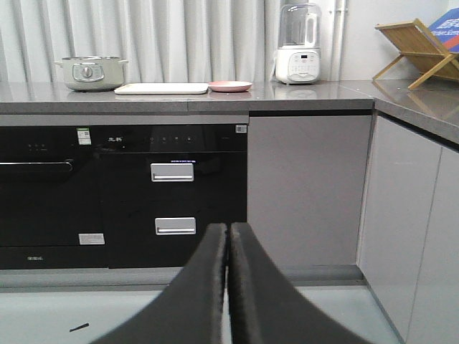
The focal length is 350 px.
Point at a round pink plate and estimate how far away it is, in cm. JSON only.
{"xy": [219, 86], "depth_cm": 149.7}
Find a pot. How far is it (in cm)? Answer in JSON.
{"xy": [87, 73], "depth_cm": 145.7}
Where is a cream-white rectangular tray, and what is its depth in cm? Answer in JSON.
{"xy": [145, 87], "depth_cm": 157.3}
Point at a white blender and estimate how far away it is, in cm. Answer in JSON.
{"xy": [298, 48], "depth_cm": 166.7}
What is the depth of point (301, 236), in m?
1.501
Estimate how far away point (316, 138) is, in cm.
135.6
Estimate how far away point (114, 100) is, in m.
1.302
